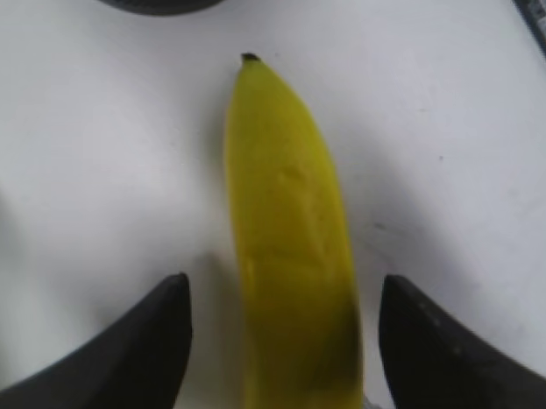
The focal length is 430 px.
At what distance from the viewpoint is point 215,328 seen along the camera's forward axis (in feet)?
0.480

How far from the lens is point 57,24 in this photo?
12.8 centimetres

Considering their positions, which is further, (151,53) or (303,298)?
(151,53)

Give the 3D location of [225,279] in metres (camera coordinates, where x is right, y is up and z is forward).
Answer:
(-0.016, -0.025, 0.144)

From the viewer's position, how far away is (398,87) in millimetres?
143

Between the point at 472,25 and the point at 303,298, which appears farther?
the point at 472,25

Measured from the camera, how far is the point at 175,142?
0.137 metres

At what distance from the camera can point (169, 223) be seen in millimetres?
140

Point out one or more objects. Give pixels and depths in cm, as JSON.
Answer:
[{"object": "plain white tabletop", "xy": [101, 154], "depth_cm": 13.4}, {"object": "curved yellow banana", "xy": [293, 250], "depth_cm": 10.9}]

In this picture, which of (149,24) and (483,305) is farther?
(483,305)

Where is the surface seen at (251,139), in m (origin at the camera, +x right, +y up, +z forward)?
(-0.006, 0.017, 0.114)

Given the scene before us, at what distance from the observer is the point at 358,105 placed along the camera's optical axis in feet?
0.467

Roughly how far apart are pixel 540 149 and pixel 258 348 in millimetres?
120

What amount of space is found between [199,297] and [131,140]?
55mm

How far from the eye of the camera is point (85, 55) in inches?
5.12

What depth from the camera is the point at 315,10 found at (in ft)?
0.449

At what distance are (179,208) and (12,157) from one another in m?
0.051

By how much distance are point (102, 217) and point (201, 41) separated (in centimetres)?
6.3
